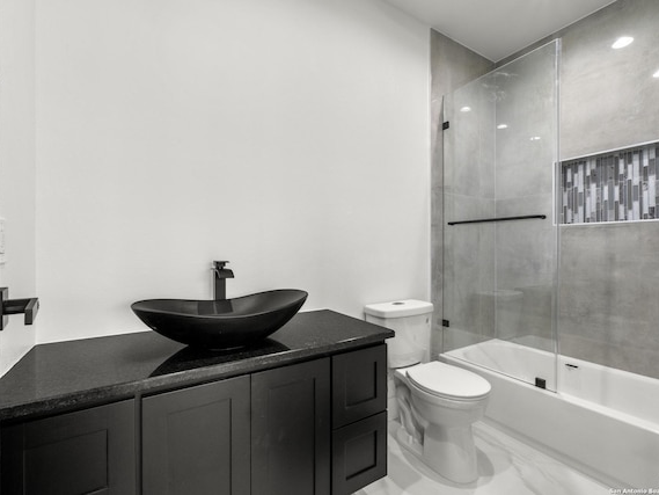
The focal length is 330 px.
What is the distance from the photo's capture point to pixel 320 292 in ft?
6.21

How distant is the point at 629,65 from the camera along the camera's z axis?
79.2 inches

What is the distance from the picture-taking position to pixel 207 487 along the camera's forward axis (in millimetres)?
1061

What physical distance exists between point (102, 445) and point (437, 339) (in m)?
2.08

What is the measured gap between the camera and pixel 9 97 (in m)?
1.02

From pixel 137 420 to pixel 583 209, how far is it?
2757 millimetres

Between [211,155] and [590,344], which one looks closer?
[211,155]

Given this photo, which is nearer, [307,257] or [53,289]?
[53,289]

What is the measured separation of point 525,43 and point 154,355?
3.18 meters

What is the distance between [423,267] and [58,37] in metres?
2.19

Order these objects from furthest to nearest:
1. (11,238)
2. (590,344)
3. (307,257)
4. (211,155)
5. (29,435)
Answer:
(590,344) > (307,257) > (211,155) > (11,238) > (29,435)

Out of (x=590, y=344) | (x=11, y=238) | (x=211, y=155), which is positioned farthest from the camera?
(x=590, y=344)

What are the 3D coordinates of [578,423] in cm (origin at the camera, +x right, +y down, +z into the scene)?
(134, 95, 175)

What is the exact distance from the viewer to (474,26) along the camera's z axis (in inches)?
91.6

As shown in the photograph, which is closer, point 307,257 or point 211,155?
point 211,155

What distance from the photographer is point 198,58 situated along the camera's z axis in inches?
60.5

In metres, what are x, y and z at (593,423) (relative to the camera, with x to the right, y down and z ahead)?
(1.38, 0.92, 1.70)

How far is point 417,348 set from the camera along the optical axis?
2050 millimetres

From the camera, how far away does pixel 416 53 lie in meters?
2.28

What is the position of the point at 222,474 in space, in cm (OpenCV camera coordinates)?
(-34, 73, 108)

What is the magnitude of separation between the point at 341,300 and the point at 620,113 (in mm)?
2118

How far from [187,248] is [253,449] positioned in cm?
86

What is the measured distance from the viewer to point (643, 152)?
6.47ft
